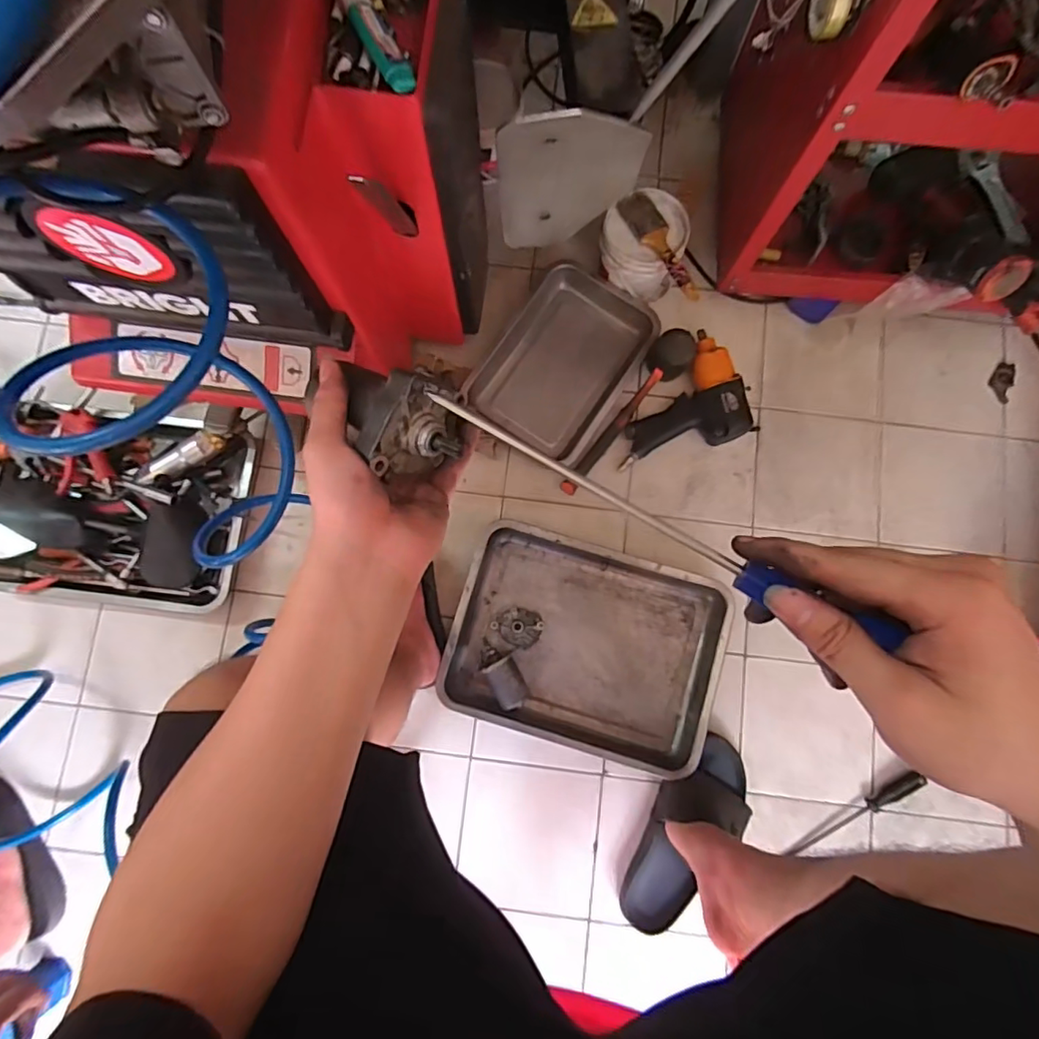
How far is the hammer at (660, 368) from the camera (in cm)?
86.0
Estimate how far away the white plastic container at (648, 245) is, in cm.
87.8
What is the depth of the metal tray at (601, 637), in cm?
82.9
